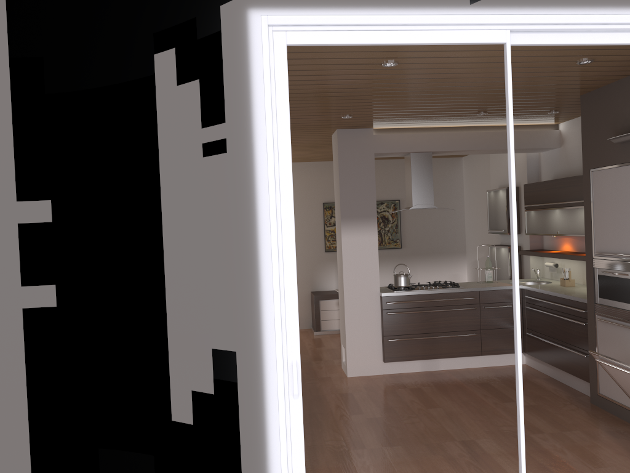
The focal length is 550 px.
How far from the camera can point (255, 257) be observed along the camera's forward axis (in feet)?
7.89

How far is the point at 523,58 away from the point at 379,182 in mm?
5397

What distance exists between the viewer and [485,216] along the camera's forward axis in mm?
8311

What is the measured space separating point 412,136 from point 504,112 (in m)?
1.02

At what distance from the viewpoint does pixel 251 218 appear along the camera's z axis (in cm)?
240

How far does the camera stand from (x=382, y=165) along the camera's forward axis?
29.4 feet

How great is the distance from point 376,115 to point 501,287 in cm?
242

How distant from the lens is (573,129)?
592 centimetres

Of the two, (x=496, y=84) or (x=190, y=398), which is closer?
(x=190, y=398)

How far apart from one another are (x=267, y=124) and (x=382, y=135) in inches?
147

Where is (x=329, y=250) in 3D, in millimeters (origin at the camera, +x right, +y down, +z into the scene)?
(235, 225, 8869)

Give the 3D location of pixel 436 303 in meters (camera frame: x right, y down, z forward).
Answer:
(1.33, 0.74, 5.97)

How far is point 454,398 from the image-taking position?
5108mm

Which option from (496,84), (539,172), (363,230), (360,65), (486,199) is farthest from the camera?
(486,199)

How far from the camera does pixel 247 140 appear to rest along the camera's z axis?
239 cm

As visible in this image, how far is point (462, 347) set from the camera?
6011mm

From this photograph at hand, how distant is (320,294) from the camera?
333 inches

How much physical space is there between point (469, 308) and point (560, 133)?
2.24 m

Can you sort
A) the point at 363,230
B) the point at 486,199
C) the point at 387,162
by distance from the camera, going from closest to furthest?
the point at 363,230, the point at 486,199, the point at 387,162

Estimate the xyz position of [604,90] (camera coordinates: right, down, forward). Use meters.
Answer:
(2.36, -1.18, 4.44)

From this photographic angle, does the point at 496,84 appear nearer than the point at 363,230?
Yes

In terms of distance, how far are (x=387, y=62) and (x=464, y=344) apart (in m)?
3.61

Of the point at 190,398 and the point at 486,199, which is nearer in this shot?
the point at 190,398
